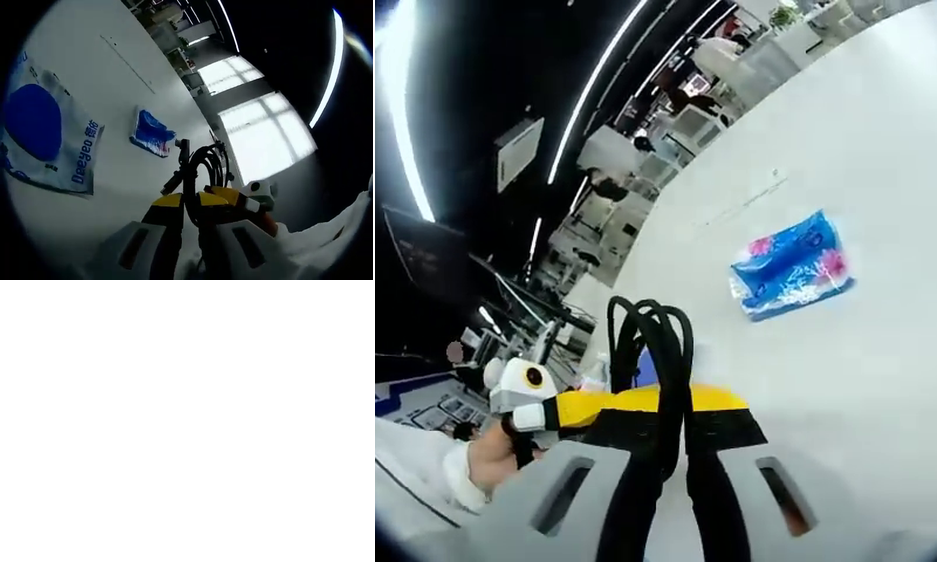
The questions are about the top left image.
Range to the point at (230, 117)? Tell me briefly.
Looks like 266.6 cm.
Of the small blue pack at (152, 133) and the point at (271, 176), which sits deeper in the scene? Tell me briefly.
Looks like the point at (271, 176).
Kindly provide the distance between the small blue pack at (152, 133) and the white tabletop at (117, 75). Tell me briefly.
About 17.5 cm, straight-line.
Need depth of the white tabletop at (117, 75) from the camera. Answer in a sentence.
It's 23.0 cm away.
